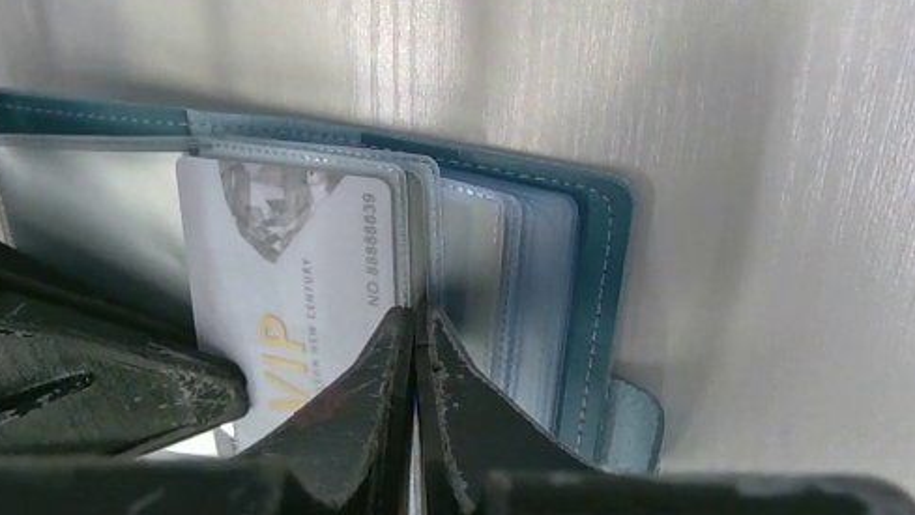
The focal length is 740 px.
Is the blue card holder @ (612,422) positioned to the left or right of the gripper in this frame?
From what I can see, right.

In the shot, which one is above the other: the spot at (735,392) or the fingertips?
The fingertips appear above the spot at (735,392) in the shot.

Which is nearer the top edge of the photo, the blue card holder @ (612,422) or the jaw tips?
The jaw tips are nearer the top of the photo than the blue card holder @ (612,422).

